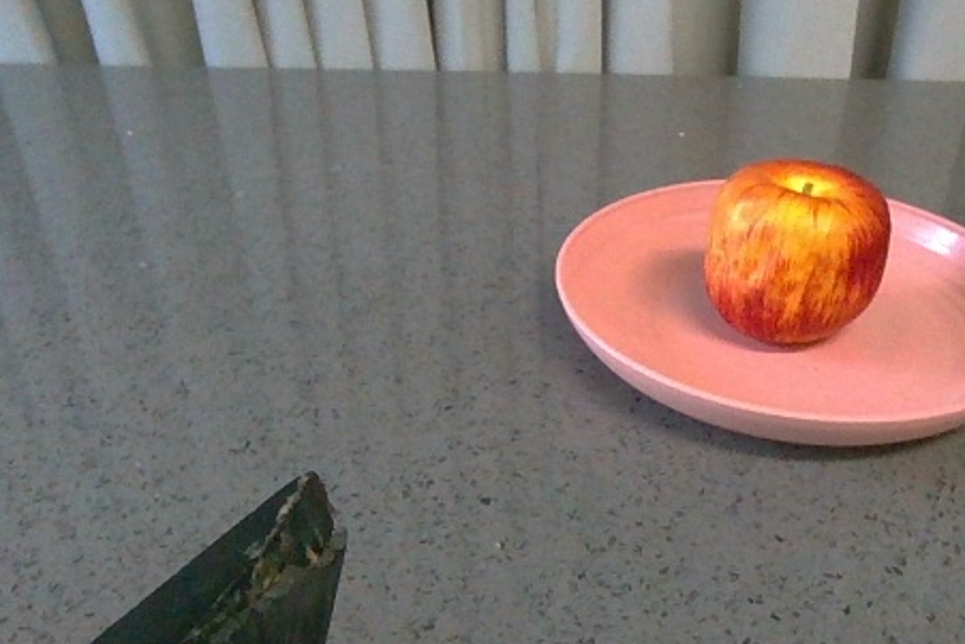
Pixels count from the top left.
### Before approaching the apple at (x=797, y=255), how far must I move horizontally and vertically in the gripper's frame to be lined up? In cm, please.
right: 6.2 and down: 6.7

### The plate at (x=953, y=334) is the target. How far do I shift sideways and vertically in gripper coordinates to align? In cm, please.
right: 13.7 and down: 11.5

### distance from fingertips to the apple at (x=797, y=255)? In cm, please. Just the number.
21.5

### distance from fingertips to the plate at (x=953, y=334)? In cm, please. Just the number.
28.2

